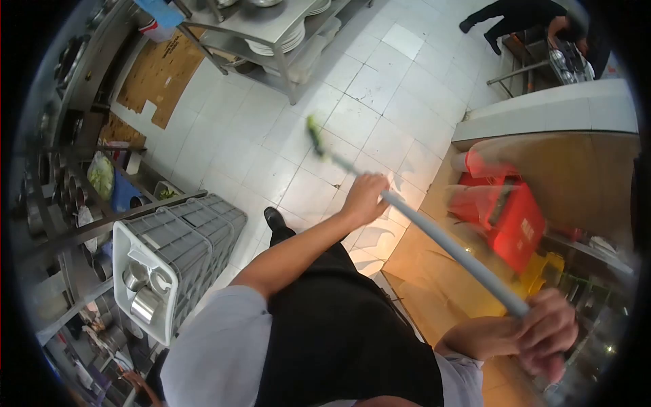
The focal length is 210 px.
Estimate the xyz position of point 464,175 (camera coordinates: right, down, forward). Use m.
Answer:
(1.110, -0.245, 1.440)

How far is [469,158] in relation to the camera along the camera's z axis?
998mm

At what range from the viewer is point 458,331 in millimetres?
317

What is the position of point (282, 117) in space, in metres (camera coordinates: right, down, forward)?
(-0.313, -0.597, 1.308)

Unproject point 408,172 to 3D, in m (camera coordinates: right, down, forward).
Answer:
(0.582, -0.243, 1.445)

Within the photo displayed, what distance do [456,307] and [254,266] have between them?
811 millimetres

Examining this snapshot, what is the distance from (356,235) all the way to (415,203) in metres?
0.52

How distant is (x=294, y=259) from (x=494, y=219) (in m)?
1.29

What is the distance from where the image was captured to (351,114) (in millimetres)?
1339

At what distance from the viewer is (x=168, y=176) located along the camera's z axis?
1324 mm

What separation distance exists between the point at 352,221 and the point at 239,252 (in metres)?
1.24

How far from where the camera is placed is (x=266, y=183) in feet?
4.56

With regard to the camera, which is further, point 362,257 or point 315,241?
point 362,257

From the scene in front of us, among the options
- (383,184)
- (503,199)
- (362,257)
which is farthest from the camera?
(362,257)

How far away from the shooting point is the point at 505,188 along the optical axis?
993mm

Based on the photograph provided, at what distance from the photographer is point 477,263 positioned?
216mm

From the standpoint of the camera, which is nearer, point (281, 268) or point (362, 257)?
point (281, 268)

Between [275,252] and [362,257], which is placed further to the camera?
[362,257]

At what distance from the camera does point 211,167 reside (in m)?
1.36

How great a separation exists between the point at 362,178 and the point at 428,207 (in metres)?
1.20

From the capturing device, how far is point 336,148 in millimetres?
1360

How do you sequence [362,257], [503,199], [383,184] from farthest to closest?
[362,257]
[503,199]
[383,184]

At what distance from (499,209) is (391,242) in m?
0.85
